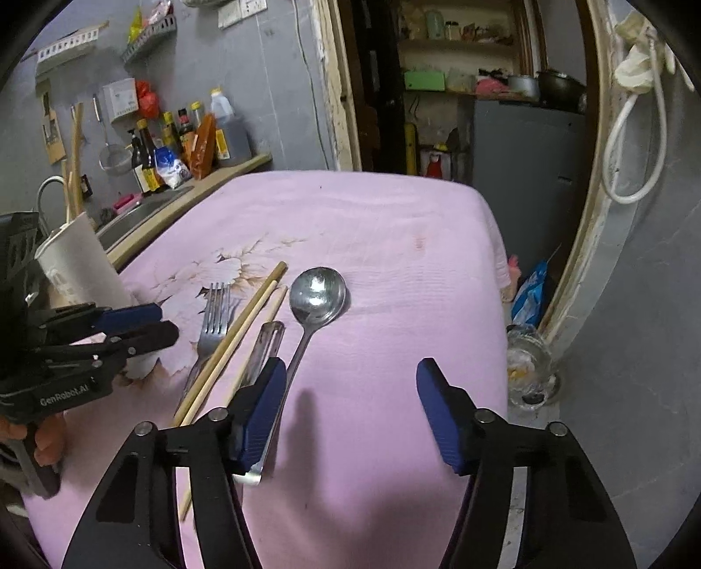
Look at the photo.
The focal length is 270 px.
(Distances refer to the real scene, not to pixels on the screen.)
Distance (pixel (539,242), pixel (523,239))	82 mm
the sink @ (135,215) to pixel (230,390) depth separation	505 mm
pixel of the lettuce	No lettuce in view
